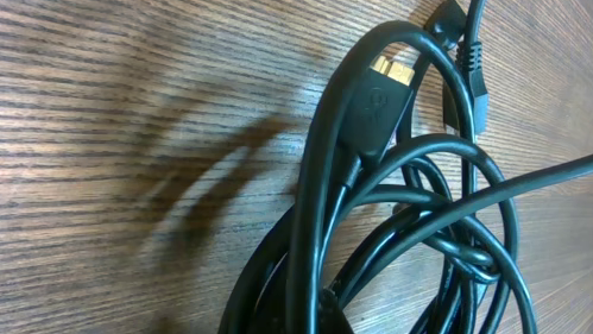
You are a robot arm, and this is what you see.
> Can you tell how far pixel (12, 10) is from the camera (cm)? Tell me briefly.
The camera sees pixel (12, 10) at a depth of 8.1 cm.
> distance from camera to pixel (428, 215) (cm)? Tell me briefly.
Pixel (428, 215) sits 12.6 cm from the camera.
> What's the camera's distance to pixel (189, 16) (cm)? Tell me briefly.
Measured from the camera, pixel (189, 16) is 10.4 cm away.
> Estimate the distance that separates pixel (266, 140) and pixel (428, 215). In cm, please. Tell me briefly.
Pixel (266, 140) and pixel (428, 215) are 5.9 cm apart.
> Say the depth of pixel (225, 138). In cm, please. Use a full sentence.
As far as I can tell, pixel (225, 138) is 11.9 cm from the camera.
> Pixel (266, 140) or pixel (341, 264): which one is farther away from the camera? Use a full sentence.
Measured from the camera, the farther of pixel (266, 140) and pixel (341, 264) is pixel (341, 264).
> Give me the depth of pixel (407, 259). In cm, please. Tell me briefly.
The distance from the camera to pixel (407, 259) is 20.5 cm.
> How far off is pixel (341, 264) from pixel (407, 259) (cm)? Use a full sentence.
The real-world distance between pixel (407, 259) and pixel (341, 264) is approximately 5.4 cm.
